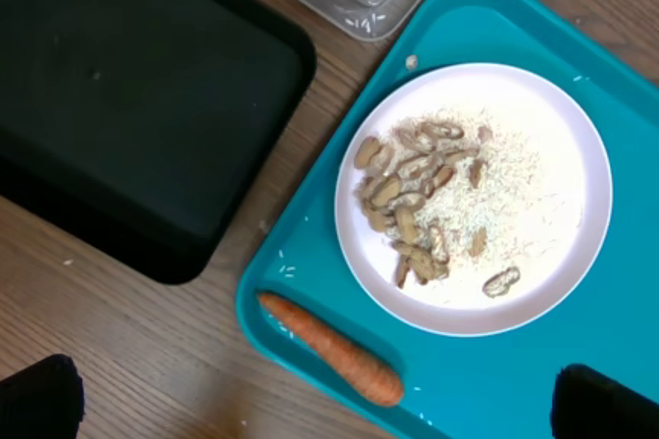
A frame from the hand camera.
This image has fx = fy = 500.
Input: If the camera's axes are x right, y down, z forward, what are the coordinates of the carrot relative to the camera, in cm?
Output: (0.9, 9.9, 35.0)
